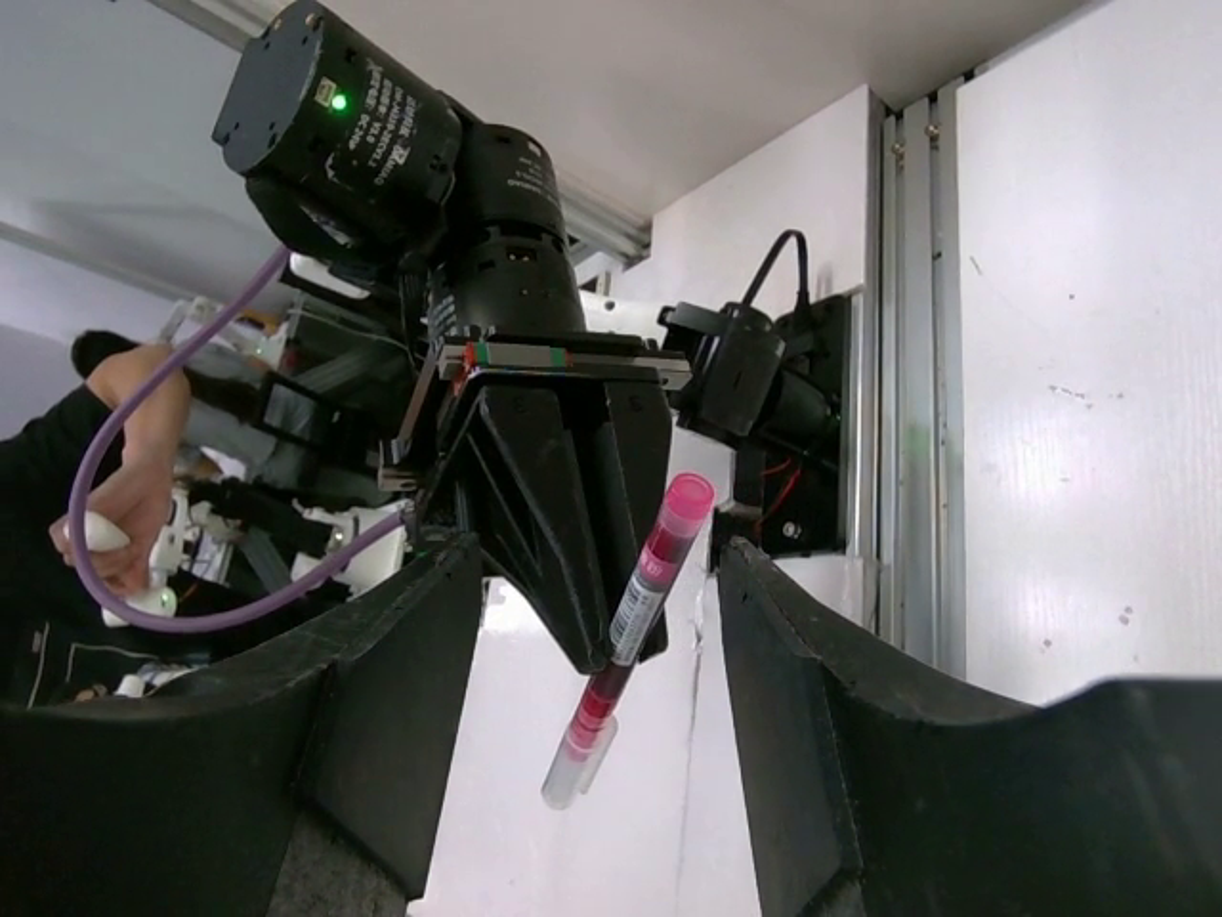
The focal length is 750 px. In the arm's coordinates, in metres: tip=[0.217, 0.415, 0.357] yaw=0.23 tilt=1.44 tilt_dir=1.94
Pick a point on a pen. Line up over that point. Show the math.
Pen: at (631, 621)
Going straight down, the gripper lands at: (657, 568)
Error right in the picture: about -0.021 m
Error up in the picture: about -0.005 m
Picture right, in the arm's axes = (cos(yaw), sin(yaw)) = (cos(0.23), sin(0.23)) = (0.974, 0.228)
Picture up, in the arm's axes = (-sin(yaw), cos(yaw)) = (-0.228, 0.974)
Move = error right * picture right + error up * picture up = -0.021 * (0.974, 0.228) + (-0.005) * (-0.228, 0.974) = (-0.019, -0.010) m
New position = tip + move = (0.217, 0.415) + (-0.019, -0.010) = (0.198, 0.405) m
Distance to move = sqrt((-0.019)^2 + (-0.010)^2) = 0.021 m
Lined up before the move (within 0.02 m)? 0.021 >= 0.02, so no
